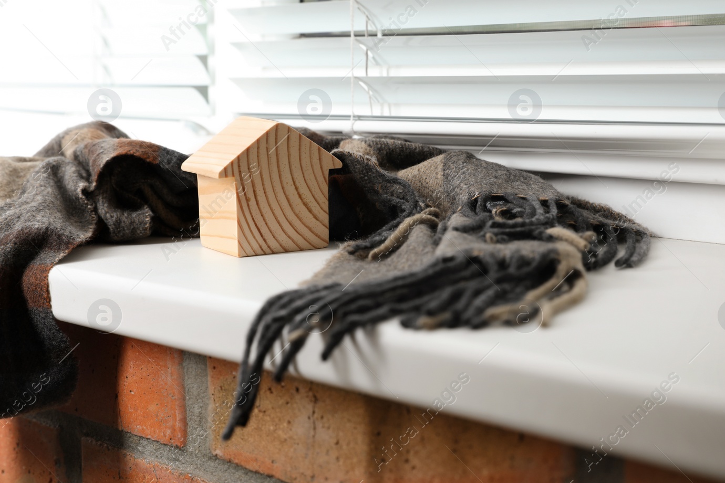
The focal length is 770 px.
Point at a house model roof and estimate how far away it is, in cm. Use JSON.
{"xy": [241, 143], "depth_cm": 51.9}
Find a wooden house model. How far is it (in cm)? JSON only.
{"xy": [261, 188], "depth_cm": 52.6}
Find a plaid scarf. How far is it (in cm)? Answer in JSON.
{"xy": [438, 251], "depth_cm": 44.1}
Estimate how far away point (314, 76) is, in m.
0.74
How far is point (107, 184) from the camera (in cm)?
57.1
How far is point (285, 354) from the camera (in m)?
0.41
